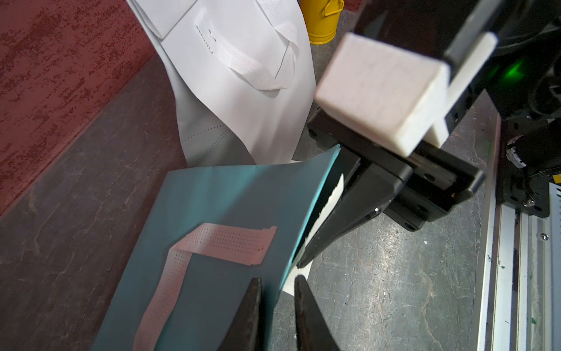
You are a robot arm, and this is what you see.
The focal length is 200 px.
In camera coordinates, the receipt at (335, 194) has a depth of 0.13 m.
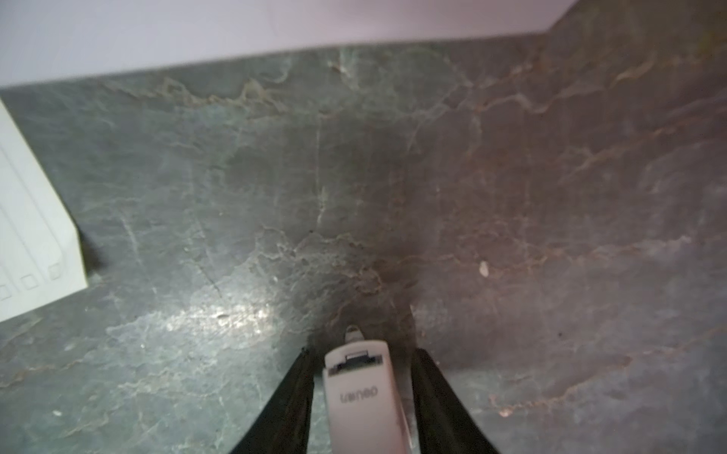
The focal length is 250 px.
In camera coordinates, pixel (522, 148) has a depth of 0.09 m.
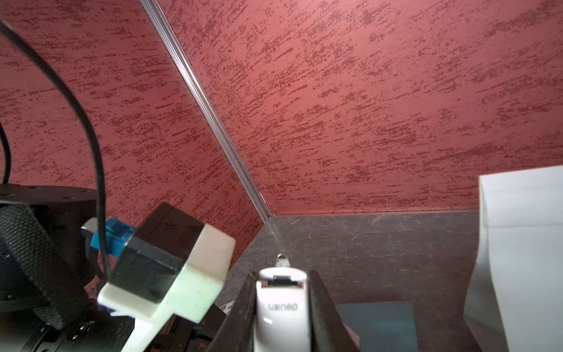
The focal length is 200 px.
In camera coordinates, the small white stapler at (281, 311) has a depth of 0.07 m.
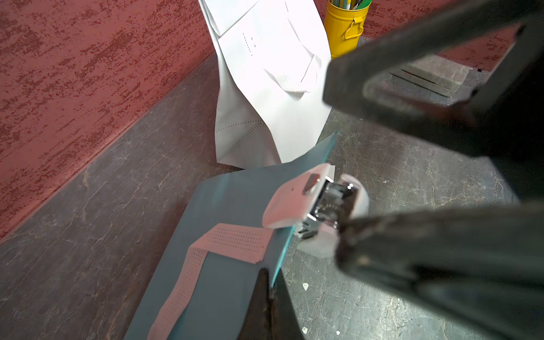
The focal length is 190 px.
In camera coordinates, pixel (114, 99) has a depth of 0.41 m.
